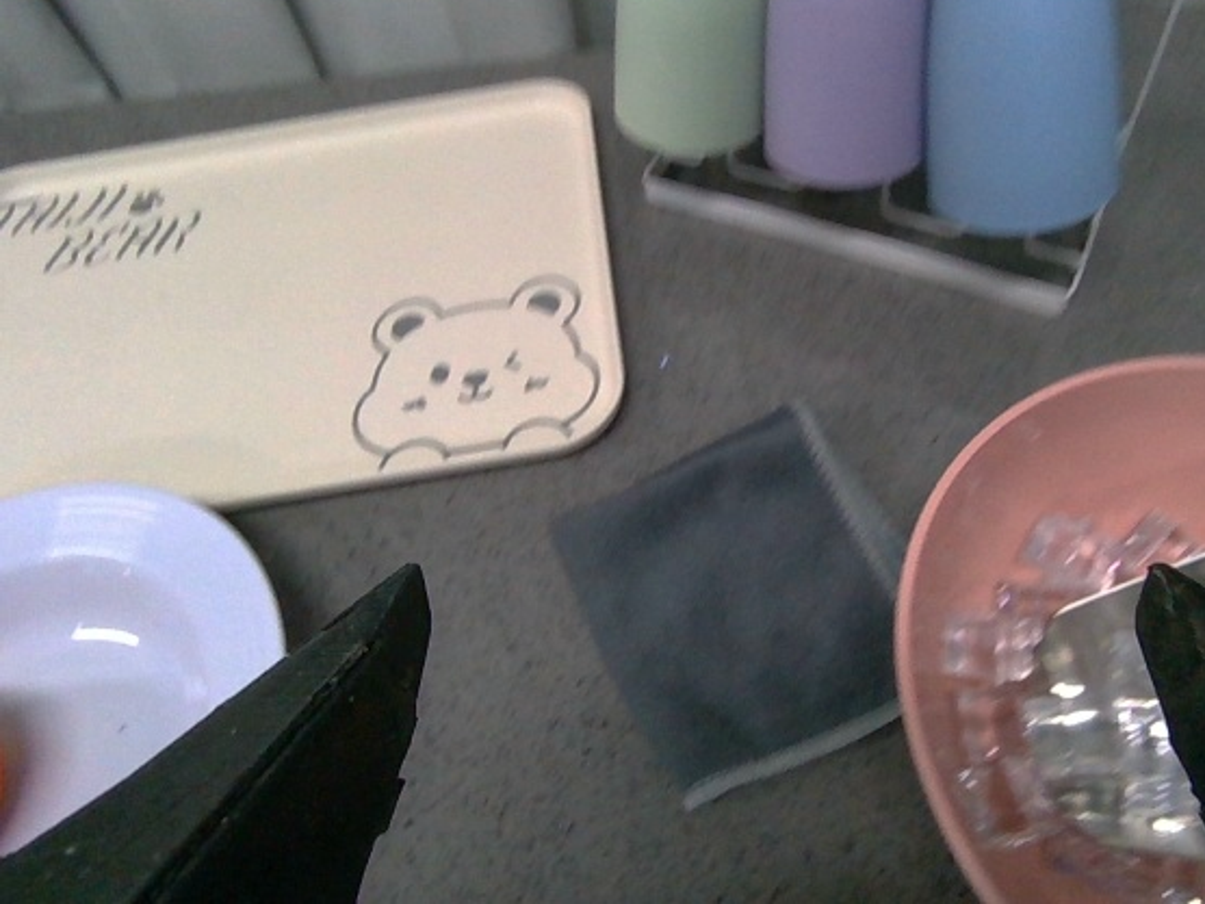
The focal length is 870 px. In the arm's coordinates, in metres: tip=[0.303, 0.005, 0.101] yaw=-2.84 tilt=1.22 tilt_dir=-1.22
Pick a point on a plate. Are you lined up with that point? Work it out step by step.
Plate: pixel (137, 605)
Going straight down, the gripper lands: below the image
Error right in the image ≈ -0.254 m
Error up in the image ≈ 0.104 m
Image right, in the arm's axes = (cos(yaw), sin(yaw)) = (cos(-2.84), sin(-2.84)) = (-0.955, -0.297)
Image up, in the arm's axes = (-sin(yaw), cos(yaw)) = (0.297, -0.955)
Move = error right × image right + error up × image up = -0.254 × (-0.955, -0.297) + 0.104 × (0.297, -0.955) = (0.273, -0.024) m
Target = tip + move = (0.303, 0.005) + (0.273, -0.024) = (0.576, -0.019) m
Distance to move = √(0.273² + (-0.024)²) = 0.274 m
Lined up (within 0.02 m)? 0.274 ≥ 0.02, so no
